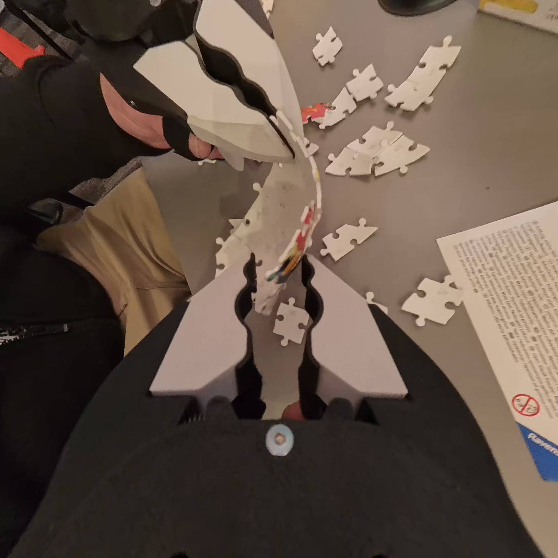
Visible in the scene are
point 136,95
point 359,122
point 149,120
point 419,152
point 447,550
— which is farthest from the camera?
point 359,122

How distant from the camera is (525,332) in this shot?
0.143m

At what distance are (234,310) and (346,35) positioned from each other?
303mm

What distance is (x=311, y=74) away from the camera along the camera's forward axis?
0.239 meters

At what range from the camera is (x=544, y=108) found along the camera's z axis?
160mm

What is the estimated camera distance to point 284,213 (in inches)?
6.15

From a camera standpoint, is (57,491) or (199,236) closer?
(57,491)

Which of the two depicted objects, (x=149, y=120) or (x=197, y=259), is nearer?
(x=149, y=120)

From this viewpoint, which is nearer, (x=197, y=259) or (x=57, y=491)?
(x=57, y=491)

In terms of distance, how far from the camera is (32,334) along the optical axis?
0.662 ft

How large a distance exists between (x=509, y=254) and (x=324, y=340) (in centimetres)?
15.9

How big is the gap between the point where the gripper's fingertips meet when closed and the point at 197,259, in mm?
131

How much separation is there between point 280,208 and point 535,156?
0.175m

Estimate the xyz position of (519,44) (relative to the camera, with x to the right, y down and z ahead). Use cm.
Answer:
(17.8, -17.3, 17.3)

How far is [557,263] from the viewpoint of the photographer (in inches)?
5.60

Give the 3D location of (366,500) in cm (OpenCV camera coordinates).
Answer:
(1.6, 3.9, 4.2)

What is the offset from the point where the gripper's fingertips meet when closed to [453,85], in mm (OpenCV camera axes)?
(138, -139, 33)

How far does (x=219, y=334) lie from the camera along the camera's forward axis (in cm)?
7.9

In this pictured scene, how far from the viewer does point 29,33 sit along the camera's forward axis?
210.6cm

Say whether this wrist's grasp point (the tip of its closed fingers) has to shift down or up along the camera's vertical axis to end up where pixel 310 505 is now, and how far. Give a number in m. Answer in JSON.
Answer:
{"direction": "down", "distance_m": 0.055}

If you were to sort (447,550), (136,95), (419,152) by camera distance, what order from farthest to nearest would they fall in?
(419,152) → (136,95) → (447,550)

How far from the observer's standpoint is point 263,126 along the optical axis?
116 mm

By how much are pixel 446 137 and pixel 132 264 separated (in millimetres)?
335

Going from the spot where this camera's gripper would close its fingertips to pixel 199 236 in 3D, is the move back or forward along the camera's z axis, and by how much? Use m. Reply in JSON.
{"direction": "forward", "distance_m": 0.102}

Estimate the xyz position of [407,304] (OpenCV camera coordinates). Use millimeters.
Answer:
(92, 18, 167)

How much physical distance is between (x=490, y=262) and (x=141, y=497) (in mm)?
207

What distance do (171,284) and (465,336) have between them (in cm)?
29.5
